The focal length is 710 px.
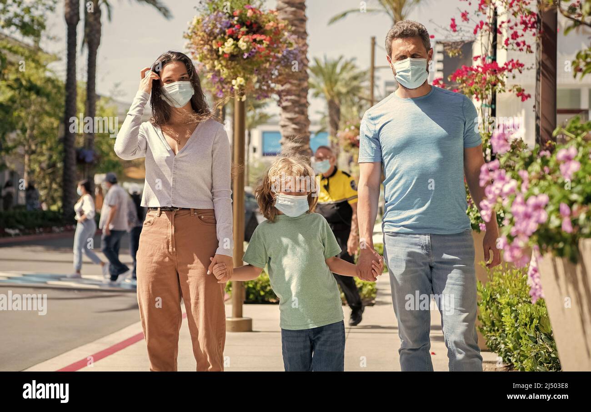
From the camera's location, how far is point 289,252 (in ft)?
12.5

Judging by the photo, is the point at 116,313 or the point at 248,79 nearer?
the point at 248,79

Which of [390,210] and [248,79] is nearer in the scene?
[390,210]

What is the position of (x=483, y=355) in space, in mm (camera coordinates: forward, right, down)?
(6281, 1654, 1317)

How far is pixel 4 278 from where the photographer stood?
1274 centimetres

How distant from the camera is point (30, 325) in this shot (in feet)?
27.4

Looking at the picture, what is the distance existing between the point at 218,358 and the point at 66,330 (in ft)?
15.8

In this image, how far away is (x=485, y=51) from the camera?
8539mm

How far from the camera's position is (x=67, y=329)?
8.19 meters

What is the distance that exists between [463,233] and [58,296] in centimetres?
839

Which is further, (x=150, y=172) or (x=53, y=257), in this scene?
(x=53, y=257)

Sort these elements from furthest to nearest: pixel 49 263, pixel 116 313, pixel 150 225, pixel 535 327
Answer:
1. pixel 49 263
2. pixel 116 313
3. pixel 535 327
4. pixel 150 225

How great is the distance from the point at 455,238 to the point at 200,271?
1.34 meters

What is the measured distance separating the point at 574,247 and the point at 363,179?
171 cm

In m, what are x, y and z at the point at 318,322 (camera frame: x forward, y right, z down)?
(3.71, 0.12, 0.61)

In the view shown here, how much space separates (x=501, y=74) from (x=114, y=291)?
7146 millimetres

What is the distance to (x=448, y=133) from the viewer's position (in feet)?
12.3

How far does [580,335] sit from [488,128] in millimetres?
4446

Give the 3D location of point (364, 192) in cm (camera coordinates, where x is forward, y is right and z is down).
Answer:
(398, 39, -8)

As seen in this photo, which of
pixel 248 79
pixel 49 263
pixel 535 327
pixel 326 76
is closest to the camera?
pixel 535 327

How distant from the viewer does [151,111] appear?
3.99 meters

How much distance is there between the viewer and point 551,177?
8.38 ft
